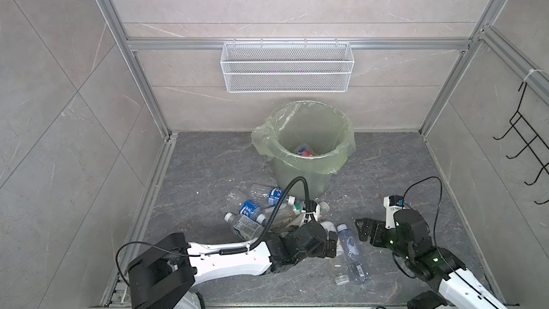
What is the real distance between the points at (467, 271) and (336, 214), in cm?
46.3
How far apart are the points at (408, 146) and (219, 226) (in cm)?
86.1
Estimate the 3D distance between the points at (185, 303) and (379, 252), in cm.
61.6
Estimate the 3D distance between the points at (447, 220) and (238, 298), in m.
0.76
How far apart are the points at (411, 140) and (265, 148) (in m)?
0.71
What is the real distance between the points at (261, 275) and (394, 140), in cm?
88.8
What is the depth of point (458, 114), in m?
1.05
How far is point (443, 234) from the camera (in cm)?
92.8
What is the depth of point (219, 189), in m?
1.04
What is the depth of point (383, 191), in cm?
103.4
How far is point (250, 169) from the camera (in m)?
1.10
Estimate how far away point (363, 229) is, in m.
0.74
